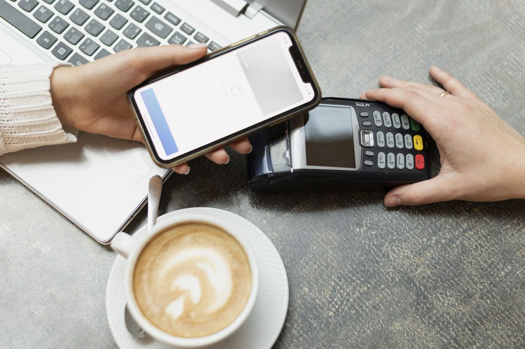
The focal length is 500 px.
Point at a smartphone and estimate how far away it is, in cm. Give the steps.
Location: (224, 97)
Edges: (142, 130), (307, 62)
Apparent size = √((307 - 142)² + (130 - 62)²) = 178 px
Physical size ≈ 15.3 cm
Depth = focal length × physical size / apparent size = 500 × 15.3 / 178 = 43.0 cm
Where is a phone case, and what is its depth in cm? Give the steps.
Location: (241, 132)
Edges: (143, 136), (310, 68)
Apparent size = √((310 - 143)² + (136 - 68)²) = 180 px
Physical size ≈ 15.3 cm
Depth = focal length × physical size / apparent size = 500 × 15.3 / 180 = 42.5 cm
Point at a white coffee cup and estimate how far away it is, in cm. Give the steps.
Location: (135, 250)
Edges: (113, 238), (246, 317)
Apparent size = √((246 - 113)² + (317 - 238)²) = 155 px
Physical size ≈ 11.5 cm
Depth = focal length × physical size / apparent size = 500 × 11.5 / 155 = 37.1 cm
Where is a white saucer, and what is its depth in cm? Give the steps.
Location: (261, 311)
Edges: (105, 305), (286, 286)
Apparent size = √((286 - 105)² + (305 - 286)²) = 182 px
Physical size ≈ 15.1 cm
Depth = focal length × physical size / apparent size = 500 × 15.1 / 182 = 41.5 cm
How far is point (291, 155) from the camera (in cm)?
42.1
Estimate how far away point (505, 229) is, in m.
0.467
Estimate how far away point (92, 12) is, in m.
0.444
